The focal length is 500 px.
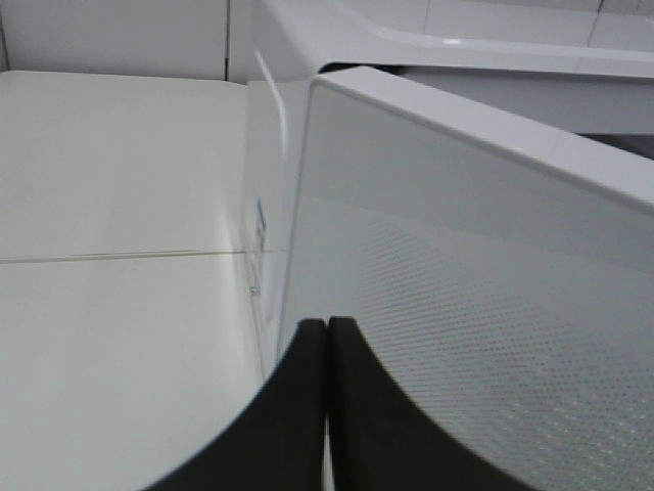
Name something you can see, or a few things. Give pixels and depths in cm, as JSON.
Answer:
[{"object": "open door", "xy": [460, 266], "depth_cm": 16.9}]

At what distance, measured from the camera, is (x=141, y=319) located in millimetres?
413

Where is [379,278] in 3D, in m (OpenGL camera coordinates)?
(0.021, -0.022, -0.196)

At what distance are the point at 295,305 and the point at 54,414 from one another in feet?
0.671

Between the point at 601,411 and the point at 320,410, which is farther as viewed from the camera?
the point at 601,411

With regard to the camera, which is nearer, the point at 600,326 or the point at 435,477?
the point at 435,477

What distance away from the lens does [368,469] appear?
6.3 centimetres

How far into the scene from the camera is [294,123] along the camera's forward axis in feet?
0.734

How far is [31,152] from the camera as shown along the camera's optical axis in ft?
2.110

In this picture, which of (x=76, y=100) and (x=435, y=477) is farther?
(x=76, y=100)

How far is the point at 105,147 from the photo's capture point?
26.65 inches

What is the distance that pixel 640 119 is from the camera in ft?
0.871

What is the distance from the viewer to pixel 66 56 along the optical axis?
2.725ft

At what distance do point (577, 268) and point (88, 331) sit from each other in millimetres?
368

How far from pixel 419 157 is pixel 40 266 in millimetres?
414

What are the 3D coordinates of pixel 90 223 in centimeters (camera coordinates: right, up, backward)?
(-24.3, 0.0, -52.5)

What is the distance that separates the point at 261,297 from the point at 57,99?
0.640 m

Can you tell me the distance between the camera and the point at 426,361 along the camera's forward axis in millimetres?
188
